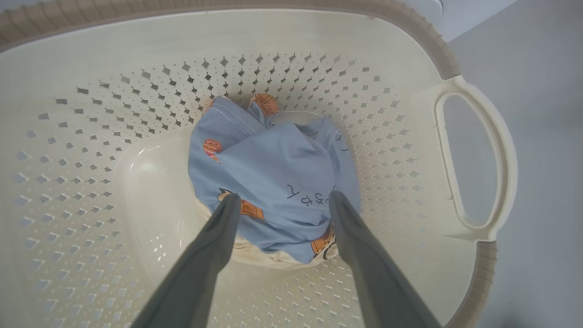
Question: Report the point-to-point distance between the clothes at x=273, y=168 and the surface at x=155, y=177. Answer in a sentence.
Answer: I'd say 7.0 in.

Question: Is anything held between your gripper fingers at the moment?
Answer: No, the fingers are open and don't appear to be holding anything.

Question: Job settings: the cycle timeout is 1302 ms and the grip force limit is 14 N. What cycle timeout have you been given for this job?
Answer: The cycle timeout for this job is 1302 ms.

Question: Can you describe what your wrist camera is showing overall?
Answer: I'm looking down into a large cream-coloured plastic basket with rows of small holes in its sides and a loop handle on the right. A crumpled blue-grey piece of fabric with orange and dark printed designs lies at the bottom. Two dark gripper fingers reach in from the lower edge of the view, and a plain grey surface shows outside the basket.

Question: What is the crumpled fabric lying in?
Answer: A cream plastic laundry-style basket

